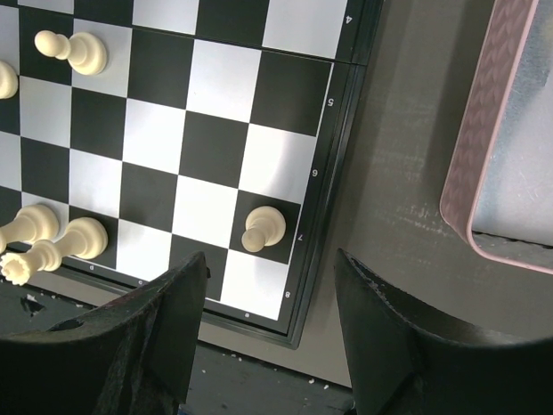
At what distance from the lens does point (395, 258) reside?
0.200 metres

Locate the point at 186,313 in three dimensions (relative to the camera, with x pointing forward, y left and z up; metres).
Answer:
(0.113, 0.029, -0.034)

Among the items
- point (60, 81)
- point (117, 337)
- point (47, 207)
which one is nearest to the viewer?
point (117, 337)

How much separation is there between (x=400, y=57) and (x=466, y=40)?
0.031 m

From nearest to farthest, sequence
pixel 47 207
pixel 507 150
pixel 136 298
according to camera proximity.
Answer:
1. pixel 136 298
2. pixel 507 150
3. pixel 47 207

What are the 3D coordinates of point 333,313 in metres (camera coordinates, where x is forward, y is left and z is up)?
(0.216, -0.035, -0.066)

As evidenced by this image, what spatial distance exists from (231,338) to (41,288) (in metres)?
0.156

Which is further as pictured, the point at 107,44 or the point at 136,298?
the point at 107,44

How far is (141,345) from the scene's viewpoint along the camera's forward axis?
0.075 meters

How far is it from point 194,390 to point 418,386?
0.230 m

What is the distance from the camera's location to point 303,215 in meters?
0.184

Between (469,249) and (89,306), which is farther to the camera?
(89,306)

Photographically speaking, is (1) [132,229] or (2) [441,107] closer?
(2) [441,107]

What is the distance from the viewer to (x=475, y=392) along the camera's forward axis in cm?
5.2

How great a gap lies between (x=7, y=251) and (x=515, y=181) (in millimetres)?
312

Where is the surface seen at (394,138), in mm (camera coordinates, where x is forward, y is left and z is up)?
(186, -63, 37)

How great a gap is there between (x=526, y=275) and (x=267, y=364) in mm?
166

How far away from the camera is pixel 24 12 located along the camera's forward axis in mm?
193

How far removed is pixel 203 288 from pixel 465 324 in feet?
0.321

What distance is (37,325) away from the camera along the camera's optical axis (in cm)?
27.2

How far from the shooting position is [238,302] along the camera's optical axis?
20.5 centimetres

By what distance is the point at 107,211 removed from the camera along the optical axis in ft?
0.691

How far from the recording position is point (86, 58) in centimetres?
17.9
